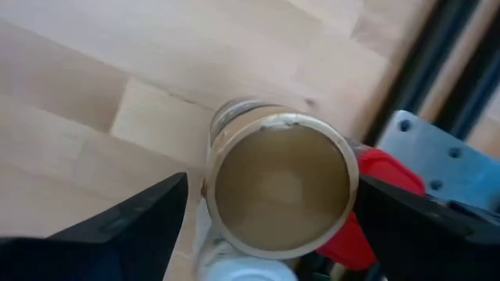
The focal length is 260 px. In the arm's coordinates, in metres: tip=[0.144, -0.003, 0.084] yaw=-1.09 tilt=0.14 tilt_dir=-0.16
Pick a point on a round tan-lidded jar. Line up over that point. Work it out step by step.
Round tan-lidded jar: pixel (282, 187)
Where the gripper would land: (274, 183)
Gap right in the image ≈ 0.002 m
Gap up in the image ≈ 0.001 m
Image right, in the arm's axes = (cos(yaw), sin(yaw)) = (cos(-1.09), sin(-1.09)) = (0.462, -0.887)
Image up, in the arm's axes = (-sin(yaw), cos(yaw)) = (0.887, 0.462)
Move = gap right · image right + gap up · image up = 0.002 · (0.462, -0.887) + 0.001 · (0.887, 0.462) = (0.002, -0.001) m
Target = tip + move = (0.144, -0.003) + (0.002, -0.001) = (0.146, -0.004) m
Length of the move = √(0.002² + (-0.001)²) = 0.002 m
Lined up before the move (within 0.02 m)? 0.002 < 0.02, so yes
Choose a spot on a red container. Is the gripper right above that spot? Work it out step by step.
Red container: pixel (348, 243)
Where the gripper would land: (274, 183)
Gap right in the image ≈ 0.046 m
Gap up in the image ≈ -0.044 m
Image right, in the arm's axes = (cos(yaw), sin(yaw)) = (cos(-1.09), sin(-1.09)) = (0.462, -0.887)
Image up, in the arm's axes = (-sin(yaw), cos(yaw)) = (0.887, 0.462)
Move = gap right · image right + gap up · image up = 0.046 · (0.462, -0.887) + (-0.044) · (0.887, 0.462) = (-0.018, -0.061) m
Target = tip + move = (0.144, -0.003) + (-0.018, -0.061) = (0.126, -0.064) m
Length of the move = √((-0.018)² + (-0.061)²) = 0.064 m
Lined up (within 0.02 m)? 0.064 ≥ 0.02, so no
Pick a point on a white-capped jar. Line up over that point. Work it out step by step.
White-capped jar: pixel (233, 268)
Where the gripper would land: (274, 183)
Gap right in the image ≈ -0.018 m
Gap up in the image ≈ -0.037 m
Image right, in the arm's axes = (cos(yaw), sin(yaw)) = (cos(-1.09), sin(-1.09)) = (0.462, -0.887)
Image up, in the arm's axes = (-sin(yaw), cos(yaw)) = (0.887, 0.462)
Move = gap right · image right + gap up · image up = -0.018 · (0.462, -0.887) + (-0.037) · (0.887, 0.462) = (-0.041, -0.001) m
Target = tip + move = (0.144, -0.003) + (-0.041, -0.001) = (0.103, -0.004) m
Length of the move = √((-0.041)² + (-0.001)²) = 0.041 m
Lined up before the move (within 0.02 m)? 0.041 ≥ 0.02, so no
